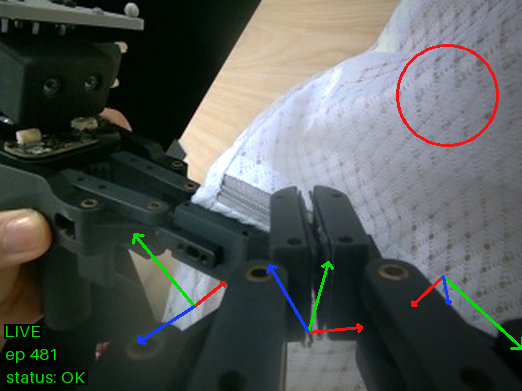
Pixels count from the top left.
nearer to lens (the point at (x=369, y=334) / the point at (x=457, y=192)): point at (x=369, y=334)
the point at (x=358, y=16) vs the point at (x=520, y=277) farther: point at (x=358, y=16)
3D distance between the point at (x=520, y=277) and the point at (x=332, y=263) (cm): 7.7
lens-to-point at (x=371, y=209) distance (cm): 16.4
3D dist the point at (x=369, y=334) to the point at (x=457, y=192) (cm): 8.7
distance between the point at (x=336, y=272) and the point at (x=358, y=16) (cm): 21.3
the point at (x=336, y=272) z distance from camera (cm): 7.7
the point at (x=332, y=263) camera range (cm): 7.7
